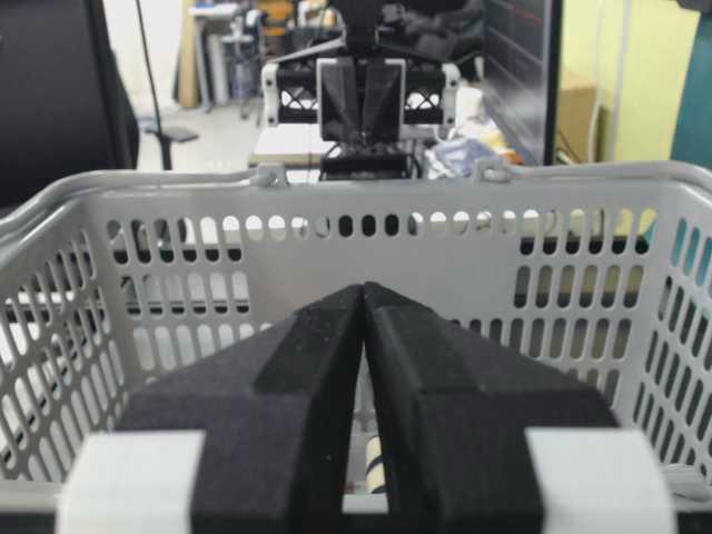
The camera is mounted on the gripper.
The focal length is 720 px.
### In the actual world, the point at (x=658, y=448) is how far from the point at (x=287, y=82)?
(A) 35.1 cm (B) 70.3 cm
(A)

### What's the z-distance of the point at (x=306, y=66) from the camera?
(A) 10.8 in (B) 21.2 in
(B)

